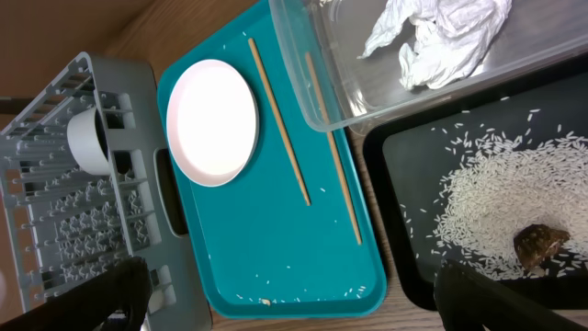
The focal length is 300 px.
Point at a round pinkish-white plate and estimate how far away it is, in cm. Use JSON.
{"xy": [213, 119], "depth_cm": 46.1}
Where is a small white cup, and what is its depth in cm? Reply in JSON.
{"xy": [86, 137], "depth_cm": 43.3}
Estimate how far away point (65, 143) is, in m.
0.704
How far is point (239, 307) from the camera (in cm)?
46.0
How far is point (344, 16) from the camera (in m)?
0.342
